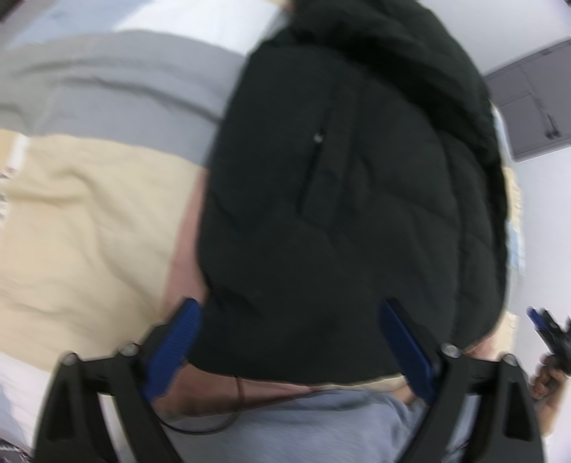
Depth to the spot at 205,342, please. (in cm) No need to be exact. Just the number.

13

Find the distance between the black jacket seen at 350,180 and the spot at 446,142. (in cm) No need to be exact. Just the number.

21

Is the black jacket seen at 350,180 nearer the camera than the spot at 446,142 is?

yes

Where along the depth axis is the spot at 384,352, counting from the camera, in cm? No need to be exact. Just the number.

15

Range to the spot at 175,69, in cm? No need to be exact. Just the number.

16

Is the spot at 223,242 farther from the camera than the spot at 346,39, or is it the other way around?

spot at 346,39

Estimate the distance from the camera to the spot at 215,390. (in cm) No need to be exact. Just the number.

14

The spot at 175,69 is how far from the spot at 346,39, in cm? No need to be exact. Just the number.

19

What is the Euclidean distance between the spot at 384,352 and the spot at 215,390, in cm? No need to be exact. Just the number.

13

